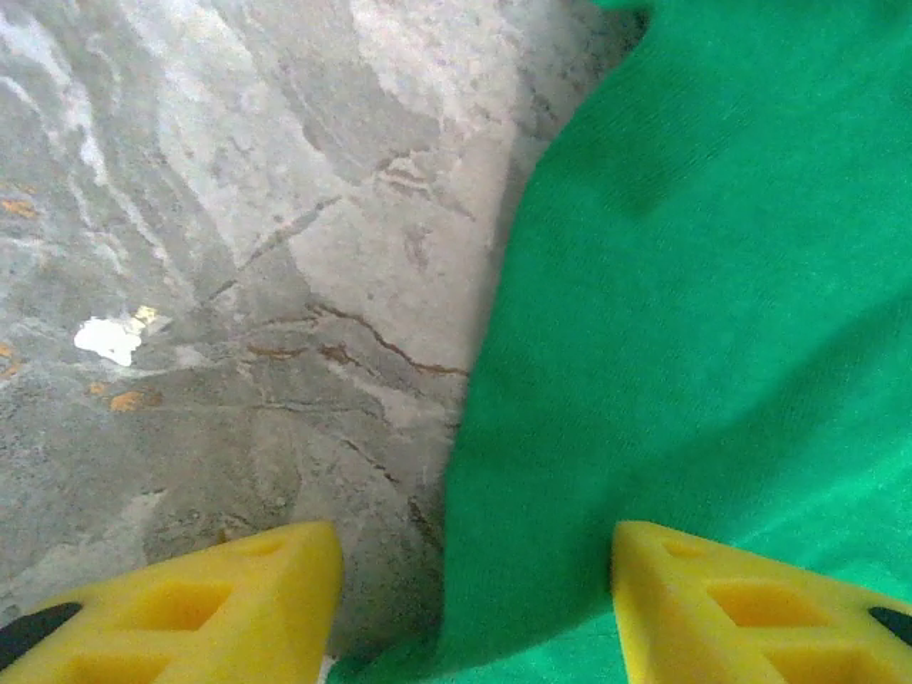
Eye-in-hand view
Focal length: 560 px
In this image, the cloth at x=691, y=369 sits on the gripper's right.
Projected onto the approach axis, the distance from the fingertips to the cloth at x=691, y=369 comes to 0.6 in.
